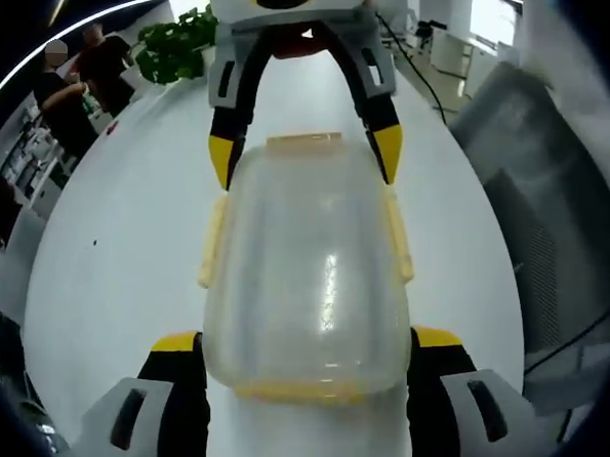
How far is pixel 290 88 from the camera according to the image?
0.382 metres

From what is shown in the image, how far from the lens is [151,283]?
0.651 feet

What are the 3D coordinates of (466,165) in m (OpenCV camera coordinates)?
(0.225, -0.089, 0.232)

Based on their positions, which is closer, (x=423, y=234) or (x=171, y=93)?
(x=423, y=234)

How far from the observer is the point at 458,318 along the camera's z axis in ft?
0.479

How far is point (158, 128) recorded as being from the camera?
401mm

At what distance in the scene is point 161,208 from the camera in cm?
25.4

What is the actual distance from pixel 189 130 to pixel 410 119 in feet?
1.324

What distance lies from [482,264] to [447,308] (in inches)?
2.60

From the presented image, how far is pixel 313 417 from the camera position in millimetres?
124

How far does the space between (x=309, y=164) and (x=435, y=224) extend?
0.141 meters

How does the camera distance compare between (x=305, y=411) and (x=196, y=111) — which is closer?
(x=305, y=411)

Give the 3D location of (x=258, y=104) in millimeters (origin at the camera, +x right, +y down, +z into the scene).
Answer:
(-88, -237, 360)

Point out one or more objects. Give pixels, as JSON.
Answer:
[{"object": "side latches", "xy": [212, 241]}]

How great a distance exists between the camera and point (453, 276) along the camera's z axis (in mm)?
166

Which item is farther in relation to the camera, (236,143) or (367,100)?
(236,143)

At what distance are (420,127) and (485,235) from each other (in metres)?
0.193

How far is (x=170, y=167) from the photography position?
29.8 cm
